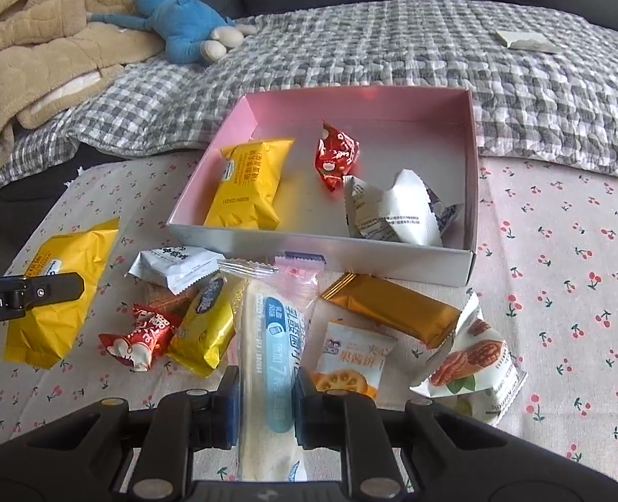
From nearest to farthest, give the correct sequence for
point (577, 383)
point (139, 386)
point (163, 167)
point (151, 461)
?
point (151, 461)
point (577, 383)
point (139, 386)
point (163, 167)

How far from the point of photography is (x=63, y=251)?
0.742 ft

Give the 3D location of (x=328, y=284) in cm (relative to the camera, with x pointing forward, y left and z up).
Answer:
(30.2, -1.5, -2.6)

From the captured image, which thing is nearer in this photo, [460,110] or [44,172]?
[460,110]

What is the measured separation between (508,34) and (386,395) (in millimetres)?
517

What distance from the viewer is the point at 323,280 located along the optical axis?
0.30 m

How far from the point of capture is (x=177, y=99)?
543 mm

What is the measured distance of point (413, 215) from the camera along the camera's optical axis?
26.7 cm

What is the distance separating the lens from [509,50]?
0.40 m

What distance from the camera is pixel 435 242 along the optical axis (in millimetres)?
270

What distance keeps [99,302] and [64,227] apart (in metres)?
0.19

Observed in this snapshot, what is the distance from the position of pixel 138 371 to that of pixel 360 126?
0.33 metres

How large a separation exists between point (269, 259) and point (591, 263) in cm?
28.3

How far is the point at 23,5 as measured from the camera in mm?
609

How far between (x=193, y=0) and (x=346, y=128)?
545 mm

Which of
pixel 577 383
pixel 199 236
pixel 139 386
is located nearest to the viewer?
pixel 577 383

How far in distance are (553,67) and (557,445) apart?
410 mm

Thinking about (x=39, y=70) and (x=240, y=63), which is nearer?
(x=240, y=63)

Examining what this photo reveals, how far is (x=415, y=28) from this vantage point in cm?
53.2

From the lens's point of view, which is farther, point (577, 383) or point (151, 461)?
point (577, 383)

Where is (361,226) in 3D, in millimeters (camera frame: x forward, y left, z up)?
(289, -40, 19)

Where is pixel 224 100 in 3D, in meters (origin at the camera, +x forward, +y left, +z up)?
(0.482, 0.108, 0.205)

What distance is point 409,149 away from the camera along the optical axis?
367 mm
